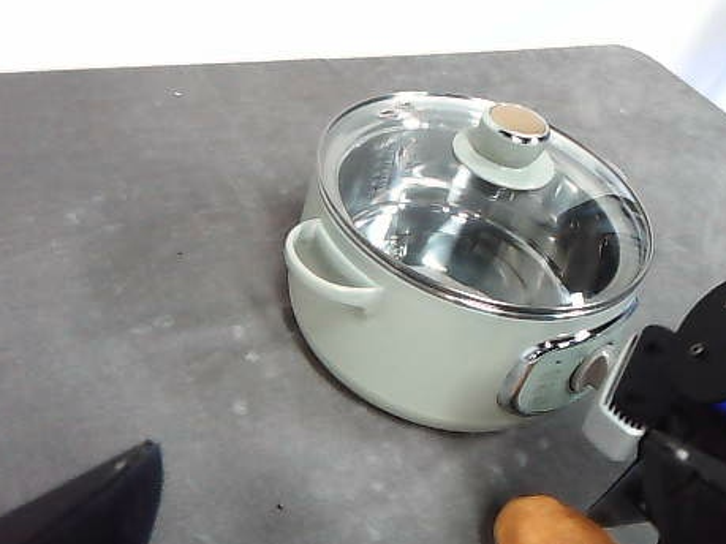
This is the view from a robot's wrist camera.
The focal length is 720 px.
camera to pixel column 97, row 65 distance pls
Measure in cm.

Pixel column 97, row 65 sits about 77 centimeters away.

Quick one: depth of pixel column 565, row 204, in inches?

Close to 22 inches.

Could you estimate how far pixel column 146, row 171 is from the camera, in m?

The camera is 0.65 meters from pixel column 146, row 171.

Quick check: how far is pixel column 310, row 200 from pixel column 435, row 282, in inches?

Best guess: 4 inches.

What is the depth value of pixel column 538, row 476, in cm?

49 centimeters or so.

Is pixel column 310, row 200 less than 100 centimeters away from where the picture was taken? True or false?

true

